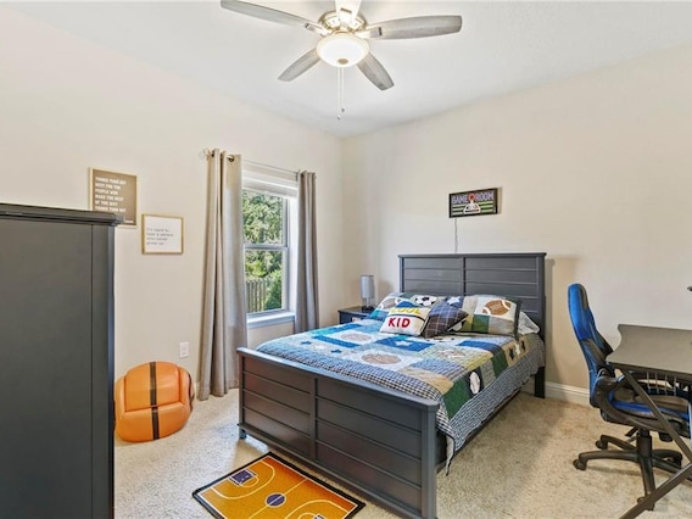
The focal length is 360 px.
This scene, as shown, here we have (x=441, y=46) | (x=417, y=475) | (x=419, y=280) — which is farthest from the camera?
(x=419, y=280)

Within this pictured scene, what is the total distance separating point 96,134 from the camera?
8.87ft

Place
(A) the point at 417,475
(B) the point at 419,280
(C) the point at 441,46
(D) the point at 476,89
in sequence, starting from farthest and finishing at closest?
1. (B) the point at 419,280
2. (D) the point at 476,89
3. (C) the point at 441,46
4. (A) the point at 417,475

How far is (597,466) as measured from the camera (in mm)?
2068

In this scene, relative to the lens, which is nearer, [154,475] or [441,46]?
[154,475]

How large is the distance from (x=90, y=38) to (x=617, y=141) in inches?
159

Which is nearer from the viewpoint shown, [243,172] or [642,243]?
[642,243]

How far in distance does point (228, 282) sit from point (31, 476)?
265 centimetres

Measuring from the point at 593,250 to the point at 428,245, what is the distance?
151 centimetres

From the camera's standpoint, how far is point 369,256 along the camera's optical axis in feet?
14.5

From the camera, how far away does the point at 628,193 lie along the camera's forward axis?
276 centimetres

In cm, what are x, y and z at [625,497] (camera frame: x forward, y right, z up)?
(179, 142, -121)

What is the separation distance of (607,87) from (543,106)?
18.3 inches

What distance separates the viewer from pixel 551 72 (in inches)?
116

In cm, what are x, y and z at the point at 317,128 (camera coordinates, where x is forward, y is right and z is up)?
(434, -34, 157)

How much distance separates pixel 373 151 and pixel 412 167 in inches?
23.6

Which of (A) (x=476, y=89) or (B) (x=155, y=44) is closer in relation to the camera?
(B) (x=155, y=44)

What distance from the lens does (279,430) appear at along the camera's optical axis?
7.40 feet

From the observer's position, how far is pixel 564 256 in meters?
3.05

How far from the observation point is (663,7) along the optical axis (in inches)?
85.9

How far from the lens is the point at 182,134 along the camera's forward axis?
3175mm

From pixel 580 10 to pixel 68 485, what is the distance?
3.25 metres

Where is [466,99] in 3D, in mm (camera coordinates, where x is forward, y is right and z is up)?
(3451, 1166, 1549)
